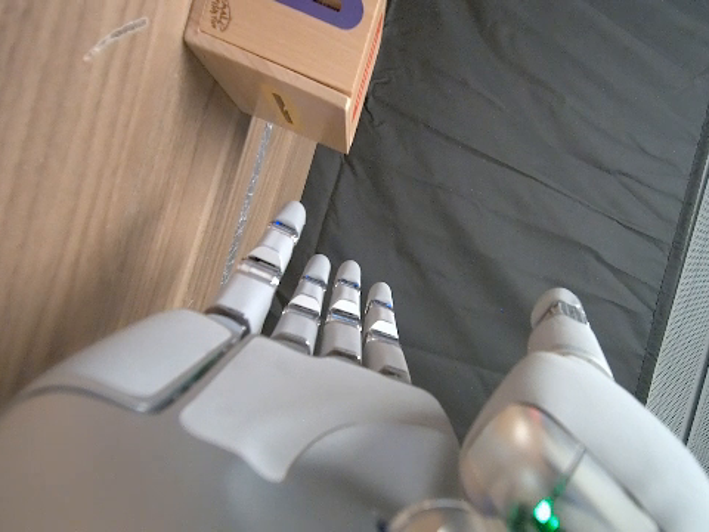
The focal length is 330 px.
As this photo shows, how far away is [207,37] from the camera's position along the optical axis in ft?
0.58

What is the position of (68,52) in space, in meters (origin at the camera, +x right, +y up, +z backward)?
(-0.098, 0.068, -0.125)

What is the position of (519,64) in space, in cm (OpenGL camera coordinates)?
(34.2, 38.3, -66.2)

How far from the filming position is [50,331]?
0.15 m

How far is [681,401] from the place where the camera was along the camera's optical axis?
113.0 cm

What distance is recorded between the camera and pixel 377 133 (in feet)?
2.05

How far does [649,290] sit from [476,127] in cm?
51.2

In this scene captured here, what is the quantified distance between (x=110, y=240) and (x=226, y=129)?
11.7 cm

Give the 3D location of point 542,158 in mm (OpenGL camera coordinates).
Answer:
(395, 206, -659)

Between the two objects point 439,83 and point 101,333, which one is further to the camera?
point 439,83

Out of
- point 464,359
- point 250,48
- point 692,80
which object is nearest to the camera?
point 250,48

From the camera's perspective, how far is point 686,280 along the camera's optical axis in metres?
1.25

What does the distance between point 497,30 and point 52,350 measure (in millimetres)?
814

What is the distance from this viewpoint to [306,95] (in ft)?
0.61

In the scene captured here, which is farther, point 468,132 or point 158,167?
point 468,132

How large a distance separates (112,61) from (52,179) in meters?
0.05

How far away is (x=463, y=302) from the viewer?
2.068 feet

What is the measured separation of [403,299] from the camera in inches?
24.42

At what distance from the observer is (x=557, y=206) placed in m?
0.66

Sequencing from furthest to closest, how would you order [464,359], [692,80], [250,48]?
[692,80], [464,359], [250,48]

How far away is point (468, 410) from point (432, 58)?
64.3 cm

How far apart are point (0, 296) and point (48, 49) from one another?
0.259 ft

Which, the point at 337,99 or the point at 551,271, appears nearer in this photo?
the point at 337,99
